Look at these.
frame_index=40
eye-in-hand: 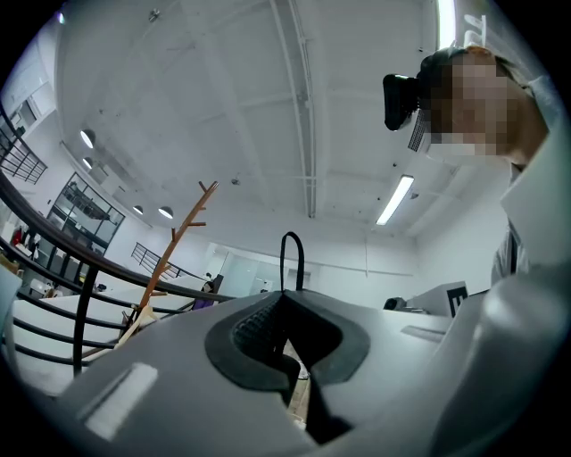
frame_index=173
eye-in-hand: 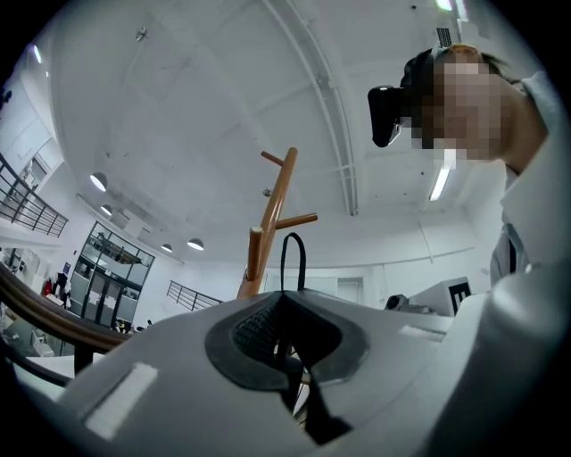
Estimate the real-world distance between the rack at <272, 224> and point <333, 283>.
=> Approx. 4.64 metres.
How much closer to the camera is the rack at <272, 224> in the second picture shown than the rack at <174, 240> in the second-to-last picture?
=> 0.31 metres.
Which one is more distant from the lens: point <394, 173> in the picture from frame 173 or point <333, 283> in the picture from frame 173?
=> Point <333, 283> in the picture from frame 173.
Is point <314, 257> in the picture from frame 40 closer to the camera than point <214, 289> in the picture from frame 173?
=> Yes.
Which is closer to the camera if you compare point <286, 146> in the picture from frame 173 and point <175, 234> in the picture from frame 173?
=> Point <286, 146> in the picture from frame 173.
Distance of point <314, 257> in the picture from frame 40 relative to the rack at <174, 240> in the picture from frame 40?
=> Approx. 3.00 metres.
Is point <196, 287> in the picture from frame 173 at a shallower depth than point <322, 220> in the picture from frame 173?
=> No.
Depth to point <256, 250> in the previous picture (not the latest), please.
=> Approx. 3.54 metres.
